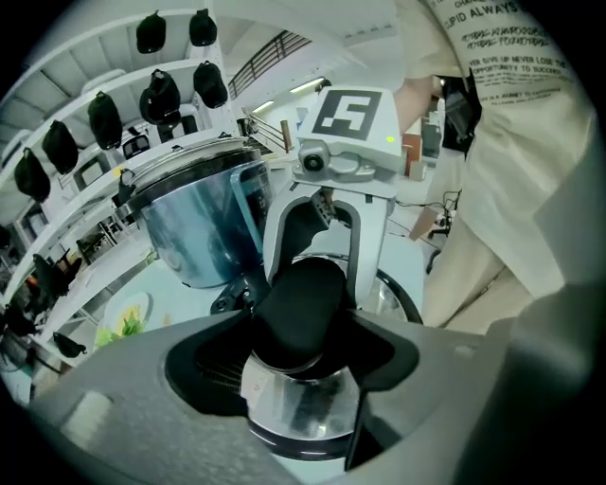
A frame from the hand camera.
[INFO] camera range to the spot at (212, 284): 20.9cm
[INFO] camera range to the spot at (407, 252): 23.2cm
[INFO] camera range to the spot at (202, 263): 18.6cm
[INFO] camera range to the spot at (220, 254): 19.0cm
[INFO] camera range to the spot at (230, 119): 58.4cm
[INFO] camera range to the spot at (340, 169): 12.4cm
